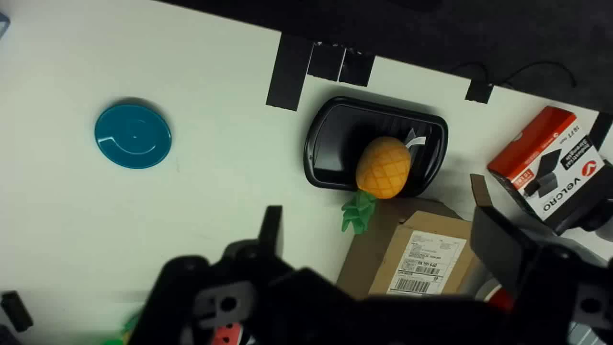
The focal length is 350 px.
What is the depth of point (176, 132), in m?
0.522
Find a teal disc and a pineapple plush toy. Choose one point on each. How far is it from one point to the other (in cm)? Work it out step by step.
Teal disc: pixel (133, 136), depth: about 50.4 cm
Pineapple plush toy: pixel (384, 168), depth: about 53.9 cm
Gap across the image: about 37.0 cm
Depth gap = 53.9 - 50.4 = 3.5 cm
Total distance = sqrt(gap across the image^2 + depth gap^2) = sqrt(37.0^2 + 3.5^2) = 37.2 cm
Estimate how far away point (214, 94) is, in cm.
51.2
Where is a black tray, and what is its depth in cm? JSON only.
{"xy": [330, 178], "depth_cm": 59.6}
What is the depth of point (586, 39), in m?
1.537
